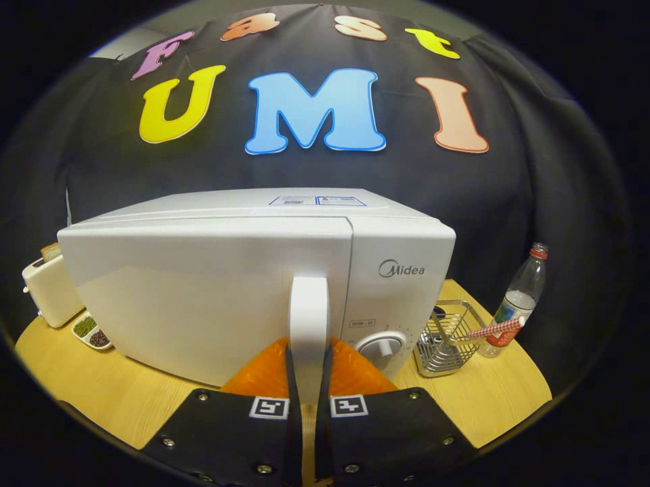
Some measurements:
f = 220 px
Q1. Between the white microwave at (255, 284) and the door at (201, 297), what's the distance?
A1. 0.044 m.

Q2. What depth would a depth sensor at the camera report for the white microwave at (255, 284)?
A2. 0.125 m.

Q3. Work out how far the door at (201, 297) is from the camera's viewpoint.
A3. 0.128 m.

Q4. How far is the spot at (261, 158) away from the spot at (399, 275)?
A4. 0.490 m.

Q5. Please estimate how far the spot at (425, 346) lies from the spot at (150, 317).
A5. 0.325 m.

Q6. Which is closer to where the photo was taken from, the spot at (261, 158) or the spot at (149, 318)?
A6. The spot at (149, 318).

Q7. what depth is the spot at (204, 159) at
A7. 0.484 m.

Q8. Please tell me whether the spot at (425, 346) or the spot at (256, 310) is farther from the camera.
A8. The spot at (425, 346).

